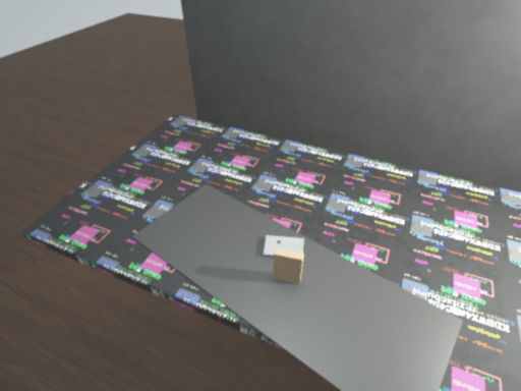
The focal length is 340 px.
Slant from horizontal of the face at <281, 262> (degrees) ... 90
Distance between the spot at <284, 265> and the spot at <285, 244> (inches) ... 3.3
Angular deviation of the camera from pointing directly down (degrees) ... 49
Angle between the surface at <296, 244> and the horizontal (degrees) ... 0
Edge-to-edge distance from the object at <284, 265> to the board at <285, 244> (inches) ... 1.3
